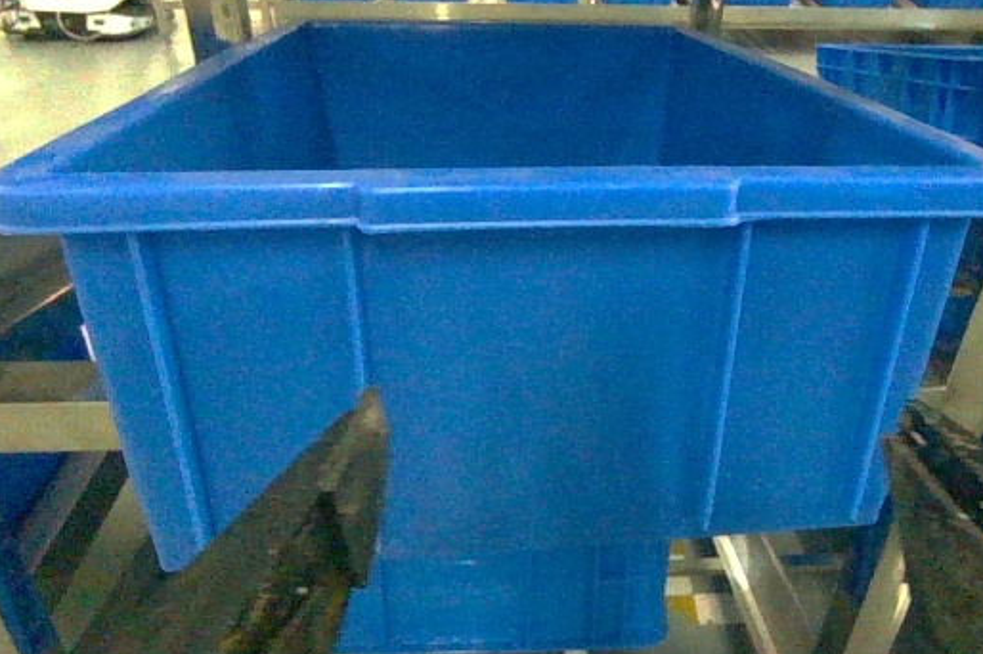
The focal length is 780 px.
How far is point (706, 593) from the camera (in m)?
1.141
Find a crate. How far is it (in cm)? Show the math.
Pixel: (511, 345)
Endpoints: (82, 302), (953, 268)
Apparent span = √((953 − 82)² + (302 − 268)²) = 872 px
Real span ≈ 30.6 cm
Depth = focal length × real span / apparent span = 780 × 30.6 / 872 = 27.4 cm
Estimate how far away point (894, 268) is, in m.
0.281
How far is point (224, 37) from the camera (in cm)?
93.2
